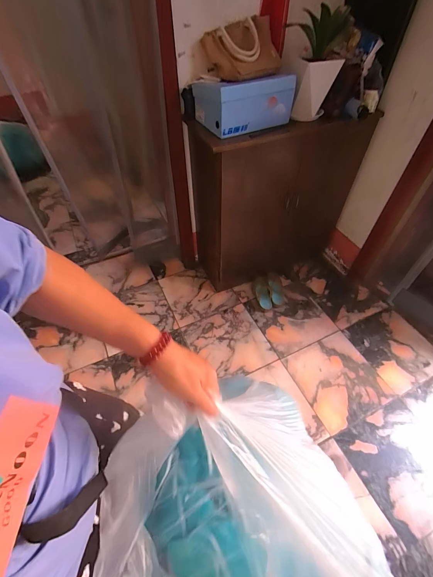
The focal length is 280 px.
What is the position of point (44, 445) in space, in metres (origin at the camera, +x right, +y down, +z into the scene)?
(-0.163, 0.149, 0.262)

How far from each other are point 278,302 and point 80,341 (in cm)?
112.5

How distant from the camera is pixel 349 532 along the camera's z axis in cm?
58.4

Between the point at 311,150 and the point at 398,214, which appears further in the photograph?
the point at 398,214

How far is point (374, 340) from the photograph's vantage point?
148.7cm

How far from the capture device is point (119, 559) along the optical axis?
1.247 feet

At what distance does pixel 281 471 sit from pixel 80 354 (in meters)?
1.315

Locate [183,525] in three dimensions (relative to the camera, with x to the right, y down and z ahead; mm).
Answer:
(-75, 537, 622)

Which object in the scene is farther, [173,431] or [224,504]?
[224,504]

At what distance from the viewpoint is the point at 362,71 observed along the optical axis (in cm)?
114.7

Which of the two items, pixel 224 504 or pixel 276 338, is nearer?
pixel 224 504

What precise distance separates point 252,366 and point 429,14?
1.577 metres

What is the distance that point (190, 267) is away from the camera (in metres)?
1.775

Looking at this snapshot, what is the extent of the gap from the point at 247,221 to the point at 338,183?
0.498 meters

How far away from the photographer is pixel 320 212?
4.957 feet

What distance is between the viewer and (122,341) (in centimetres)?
33.9

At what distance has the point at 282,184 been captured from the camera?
4.257 feet

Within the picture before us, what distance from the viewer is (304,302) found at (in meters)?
1.634

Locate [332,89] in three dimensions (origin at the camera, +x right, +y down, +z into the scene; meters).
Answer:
(0.469, -0.807, 1.115)

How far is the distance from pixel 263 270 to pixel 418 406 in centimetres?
101.1

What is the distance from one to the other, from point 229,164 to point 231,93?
0.822ft

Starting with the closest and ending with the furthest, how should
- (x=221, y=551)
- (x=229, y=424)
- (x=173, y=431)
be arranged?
(x=173, y=431)
(x=229, y=424)
(x=221, y=551)

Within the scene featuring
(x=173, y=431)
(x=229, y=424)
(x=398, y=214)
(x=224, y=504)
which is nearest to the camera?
(x=173, y=431)
